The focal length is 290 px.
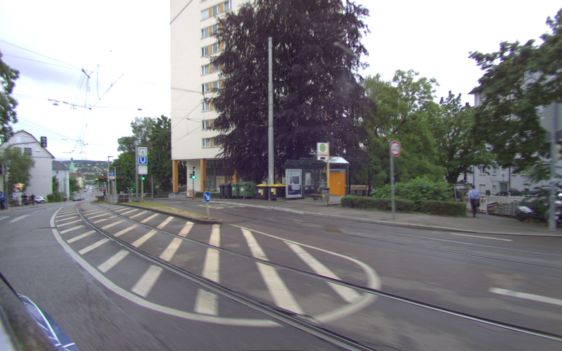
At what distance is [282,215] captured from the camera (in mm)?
12007

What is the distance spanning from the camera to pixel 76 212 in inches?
527

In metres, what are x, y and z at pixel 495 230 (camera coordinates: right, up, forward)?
(6.79, -1.70, 9.06)

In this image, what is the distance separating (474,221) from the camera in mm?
10542

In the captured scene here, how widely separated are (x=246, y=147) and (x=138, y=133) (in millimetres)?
48470

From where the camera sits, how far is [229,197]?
2261 cm

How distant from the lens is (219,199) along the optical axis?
2209cm

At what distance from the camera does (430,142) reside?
2590cm

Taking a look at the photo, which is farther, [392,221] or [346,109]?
[346,109]

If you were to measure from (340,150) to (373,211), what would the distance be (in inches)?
409

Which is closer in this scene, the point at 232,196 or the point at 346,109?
the point at 232,196

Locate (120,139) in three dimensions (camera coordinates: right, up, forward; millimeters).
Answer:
(-35673, 7904, 66860)

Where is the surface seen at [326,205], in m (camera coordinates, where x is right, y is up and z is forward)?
(2.47, -1.51, 14.52)

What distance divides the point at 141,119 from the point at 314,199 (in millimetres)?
66430

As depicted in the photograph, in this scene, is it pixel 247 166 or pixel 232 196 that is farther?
pixel 247 166

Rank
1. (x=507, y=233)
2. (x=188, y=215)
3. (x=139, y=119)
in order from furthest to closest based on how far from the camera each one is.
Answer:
(x=139, y=119) → (x=188, y=215) → (x=507, y=233)

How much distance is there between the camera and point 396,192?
13.6 meters

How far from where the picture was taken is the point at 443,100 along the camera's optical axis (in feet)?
103

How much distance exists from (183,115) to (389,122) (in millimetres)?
31965

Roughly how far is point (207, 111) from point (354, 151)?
26.2 meters

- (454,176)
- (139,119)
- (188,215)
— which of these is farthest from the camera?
(139,119)

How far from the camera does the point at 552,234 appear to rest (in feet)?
27.8

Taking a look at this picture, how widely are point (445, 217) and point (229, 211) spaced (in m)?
8.96
